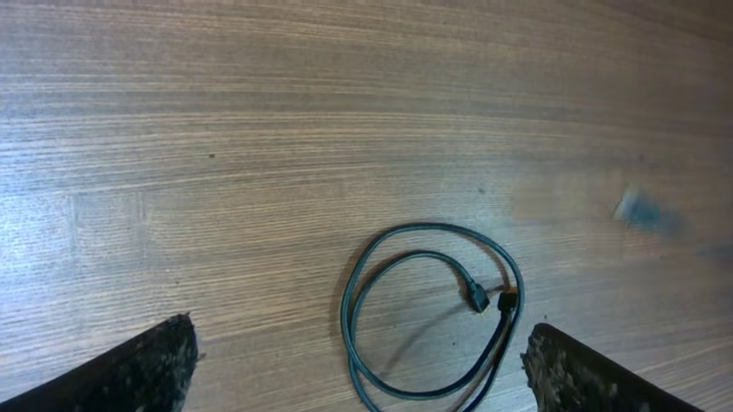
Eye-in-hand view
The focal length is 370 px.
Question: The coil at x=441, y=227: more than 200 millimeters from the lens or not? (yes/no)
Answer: yes

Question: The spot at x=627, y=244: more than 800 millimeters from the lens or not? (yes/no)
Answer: no

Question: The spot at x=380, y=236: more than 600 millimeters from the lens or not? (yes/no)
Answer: no

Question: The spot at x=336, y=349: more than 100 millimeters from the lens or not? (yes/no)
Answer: yes

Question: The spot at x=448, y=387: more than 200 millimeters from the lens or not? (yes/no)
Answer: yes

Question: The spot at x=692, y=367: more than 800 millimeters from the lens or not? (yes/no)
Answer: no

